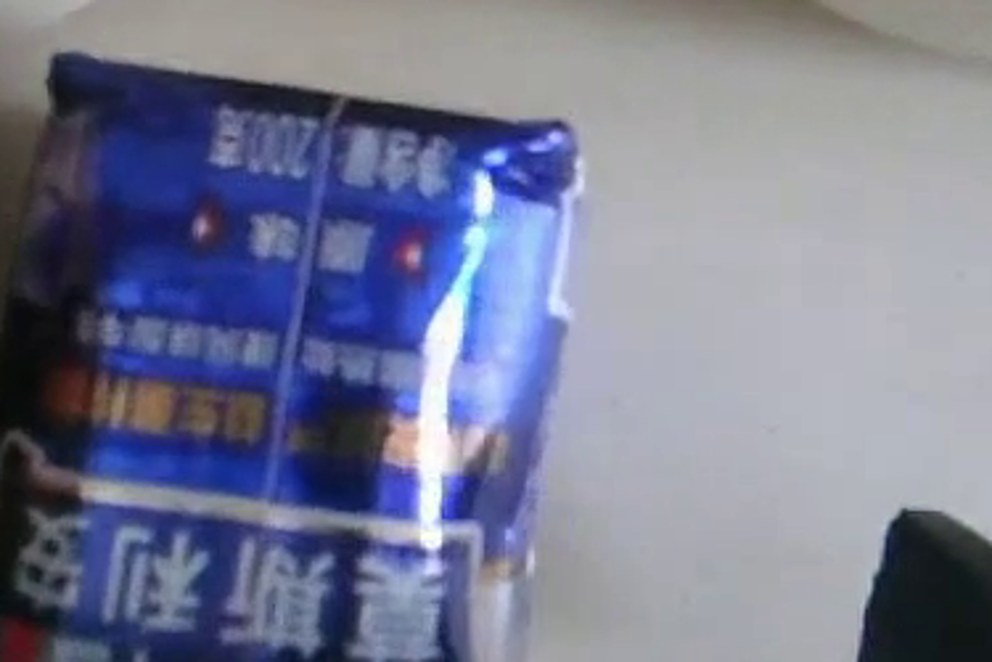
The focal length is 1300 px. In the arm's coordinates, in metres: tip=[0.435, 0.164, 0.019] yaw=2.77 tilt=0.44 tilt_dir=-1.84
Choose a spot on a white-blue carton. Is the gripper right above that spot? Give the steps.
White-blue carton: at (271, 361)
Going straight down, the gripper lands at: (428, 596)
Offset right in the picture ≈ -0.012 m
Offset up in the picture ≈ 0.021 m
Picture right, in the arm's axes = (cos(yaw), sin(yaw)) = (cos(2.77), sin(2.77)) = (-0.932, 0.363)
Picture up, in the arm's axes = (-sin(yaw), cos(yaw)) = (-0.363, -0.932)
Move = offset right * picture right + offset up * picture up = -0.012 * (-0.932, 0.363) + 0.021 * (-0.363, -0.932) = (0.004, -0.024) m
Target = tip + move = (0.435, 0.164) + (0.004, -0.024) = (0.439, 0.140) m
Distance to move = sqrt(0.004^2 + (-0.024)^2) = 0.024 m
Lined up (within 0.02 m)? 0.024 >= 0.02, so no
